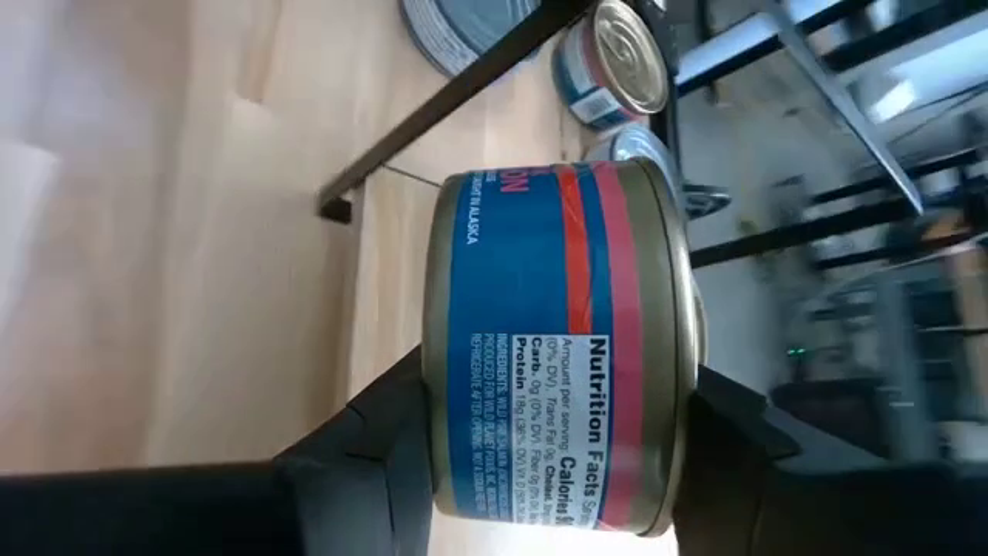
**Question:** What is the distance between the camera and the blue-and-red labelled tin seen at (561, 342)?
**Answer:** approximately 8.1 centimeters

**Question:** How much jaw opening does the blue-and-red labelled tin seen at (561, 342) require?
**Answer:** approximately 4.5 centimeters

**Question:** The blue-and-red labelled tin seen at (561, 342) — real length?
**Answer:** approximately 6.7 centimeters

